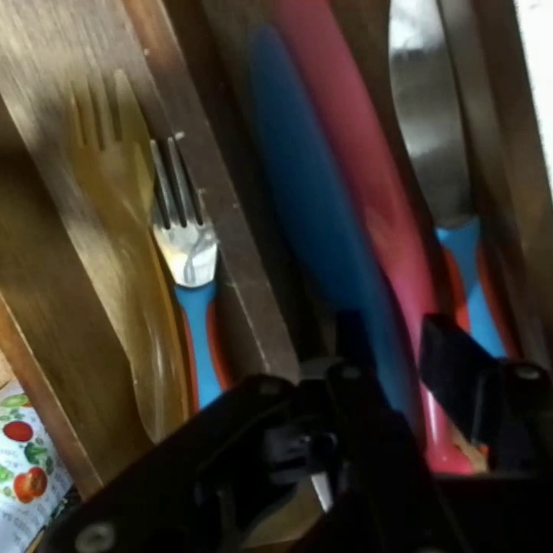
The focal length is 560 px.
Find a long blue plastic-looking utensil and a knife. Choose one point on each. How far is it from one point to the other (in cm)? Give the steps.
Long blue plastic-looking utensil: at (316, 213), depth ≈ 15.6 cm
Knife: at (422, 75), depth ≈ 15.4 cm
Gap in the image plane ≈ 4.7 cm
Depth gap = 15.6 - 15.4 = 0.2 cm
Distance = √(gap in the image plane² + depth gap²) = √(4.7² + 0.2²) = 4.7 cm
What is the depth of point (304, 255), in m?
0.163
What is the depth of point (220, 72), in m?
0.151
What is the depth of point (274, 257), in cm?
15.5
